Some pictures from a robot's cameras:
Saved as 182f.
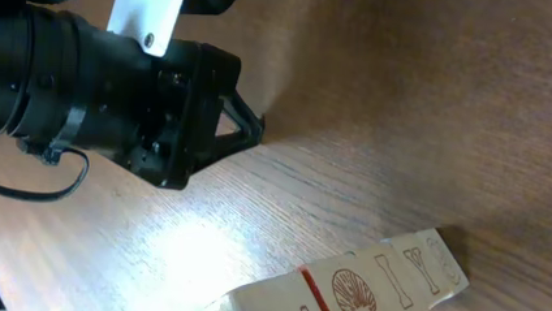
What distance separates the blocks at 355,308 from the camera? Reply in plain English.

Estimated at 13.4 cm.

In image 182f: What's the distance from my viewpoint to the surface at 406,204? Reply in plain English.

22.7 cm or so.

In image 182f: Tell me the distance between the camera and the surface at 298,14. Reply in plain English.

Its depth is about 26.9 cm.

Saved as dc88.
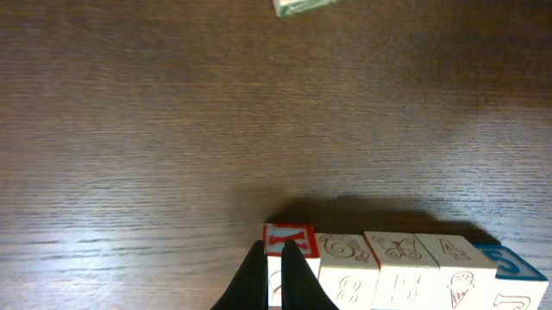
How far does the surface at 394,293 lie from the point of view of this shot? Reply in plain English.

Looks like 14.5 cm.

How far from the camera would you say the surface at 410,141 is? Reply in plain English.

The depth is 15.2 cm.

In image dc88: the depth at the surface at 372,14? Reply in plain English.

It's roughly 13.1 cm from the lens.

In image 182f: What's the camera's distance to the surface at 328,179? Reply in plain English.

About 25.4 cm from the camera.

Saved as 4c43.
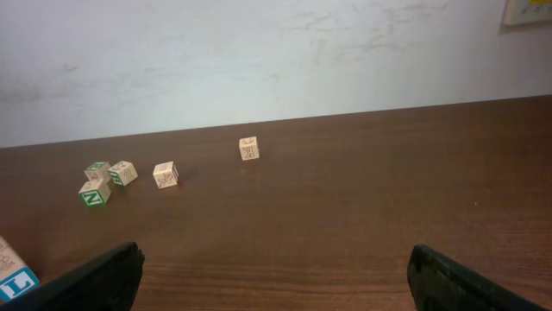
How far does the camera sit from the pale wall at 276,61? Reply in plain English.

Roughly 56.9 cm from the viewpoint.

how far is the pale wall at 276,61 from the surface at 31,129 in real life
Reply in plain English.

Best guess: 65.4 cm.

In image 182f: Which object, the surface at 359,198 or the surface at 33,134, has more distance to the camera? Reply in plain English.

The surface at 359,198 is the more distant one.

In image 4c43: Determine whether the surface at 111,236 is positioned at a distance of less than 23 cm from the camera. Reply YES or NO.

NO

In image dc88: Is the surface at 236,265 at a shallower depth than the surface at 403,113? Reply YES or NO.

NO

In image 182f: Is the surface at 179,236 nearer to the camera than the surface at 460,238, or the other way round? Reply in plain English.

Should be the surface at 460,238.

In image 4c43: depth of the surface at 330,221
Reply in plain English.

Maybe 34.1 cm.

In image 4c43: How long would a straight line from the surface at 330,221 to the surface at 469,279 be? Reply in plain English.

It comes to 27.8 cm.

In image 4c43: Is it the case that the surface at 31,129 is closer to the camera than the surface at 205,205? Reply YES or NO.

NO

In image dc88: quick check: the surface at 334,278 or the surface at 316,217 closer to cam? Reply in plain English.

Pretty sure it's the surface at 334,278.

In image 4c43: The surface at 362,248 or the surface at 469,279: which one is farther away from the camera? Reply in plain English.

The surface at 362,248 is the more distant one.

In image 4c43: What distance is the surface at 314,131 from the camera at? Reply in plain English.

Looks like 55.7 cm.

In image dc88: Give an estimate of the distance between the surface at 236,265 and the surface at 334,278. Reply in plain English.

approx 6.4 cm

